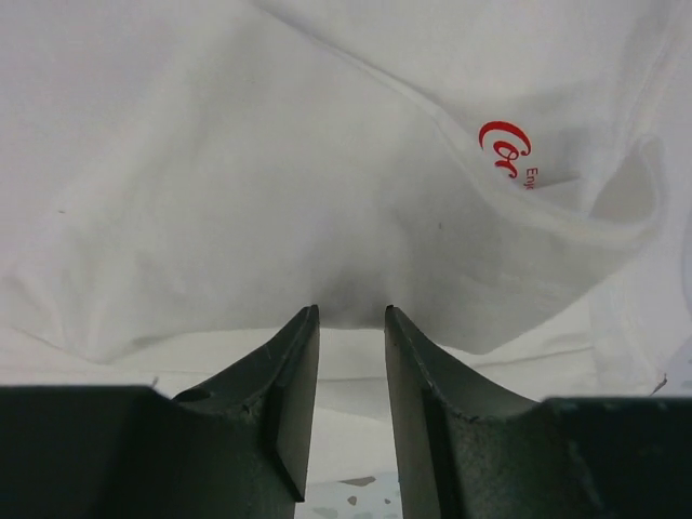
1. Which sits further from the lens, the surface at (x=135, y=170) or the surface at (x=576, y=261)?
the surface at (x=576, y=261)
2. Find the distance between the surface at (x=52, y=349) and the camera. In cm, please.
about 18 centimetres
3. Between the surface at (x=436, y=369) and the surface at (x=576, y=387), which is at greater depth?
the surface at (x=576, y=387)
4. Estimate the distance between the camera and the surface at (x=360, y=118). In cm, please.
about 14 centimetres
